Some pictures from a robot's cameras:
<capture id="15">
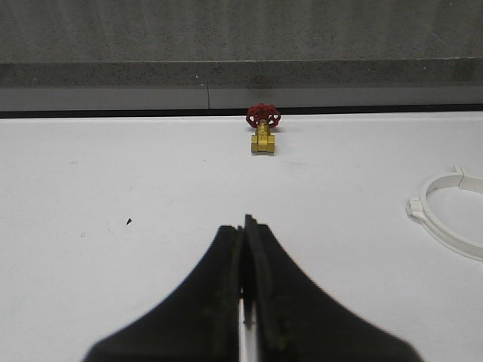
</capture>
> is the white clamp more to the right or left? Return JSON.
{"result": "right"}
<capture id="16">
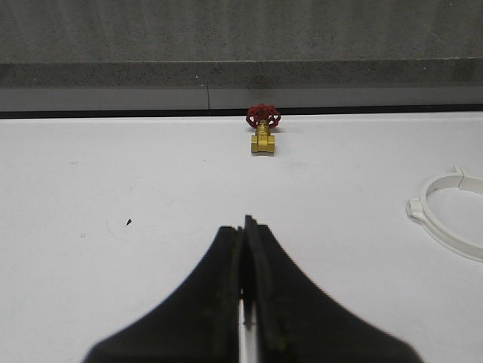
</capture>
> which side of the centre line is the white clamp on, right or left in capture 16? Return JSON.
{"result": "right"}
